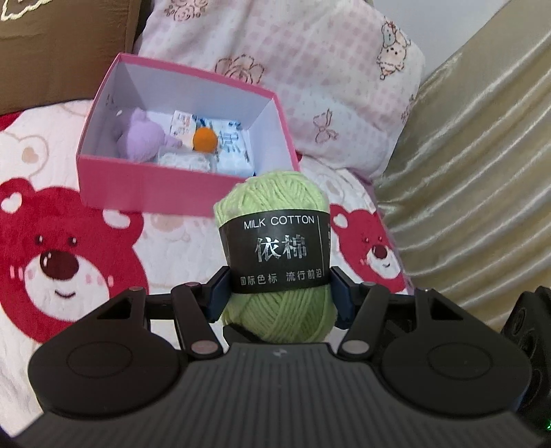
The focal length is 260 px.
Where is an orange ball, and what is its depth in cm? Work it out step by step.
Position in the image: (206, 138)
Endpoints: (192, 140), (218, 140)
Apparent size = 218 - 192 = 26 px
Actual size ≈ 4.0 cm
Distance = focal length · actual size / apparent size = 260 · 4.0 / 26 = 40.0 cm
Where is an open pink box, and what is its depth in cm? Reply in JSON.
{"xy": [155, 186], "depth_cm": 26.3}
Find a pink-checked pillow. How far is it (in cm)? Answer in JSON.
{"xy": [310, 69], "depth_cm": 43.2}
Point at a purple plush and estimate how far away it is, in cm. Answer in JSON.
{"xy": [141, 138], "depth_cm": 31.1}
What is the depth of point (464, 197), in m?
0.638
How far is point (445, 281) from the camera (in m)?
0.694
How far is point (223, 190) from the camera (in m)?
0.301
